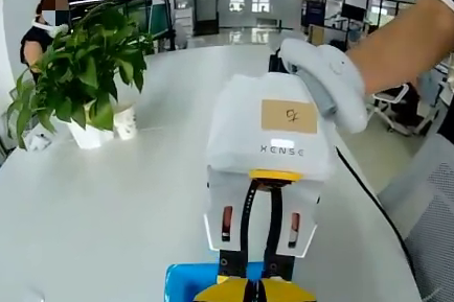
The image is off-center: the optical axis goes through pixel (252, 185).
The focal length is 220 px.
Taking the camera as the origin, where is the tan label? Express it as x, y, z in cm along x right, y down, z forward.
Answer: (1.2, -2.9, 9.6)
